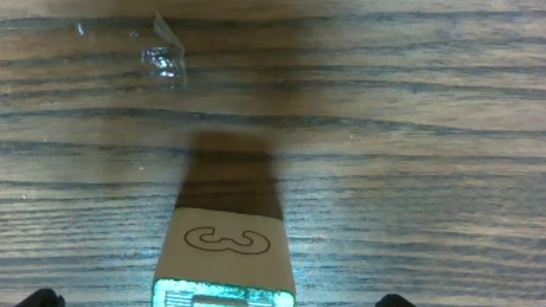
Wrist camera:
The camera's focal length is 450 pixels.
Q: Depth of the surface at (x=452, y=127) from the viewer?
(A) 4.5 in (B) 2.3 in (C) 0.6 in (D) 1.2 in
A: (A)
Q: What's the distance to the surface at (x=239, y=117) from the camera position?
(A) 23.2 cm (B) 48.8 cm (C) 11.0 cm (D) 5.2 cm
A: (C)
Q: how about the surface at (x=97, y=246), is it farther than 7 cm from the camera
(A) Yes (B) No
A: (A)
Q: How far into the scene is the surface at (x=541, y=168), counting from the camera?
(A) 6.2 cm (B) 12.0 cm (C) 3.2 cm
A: (B)
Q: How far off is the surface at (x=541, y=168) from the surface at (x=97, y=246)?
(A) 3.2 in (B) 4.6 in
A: (B)
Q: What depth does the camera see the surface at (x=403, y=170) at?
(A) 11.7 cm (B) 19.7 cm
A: (A)
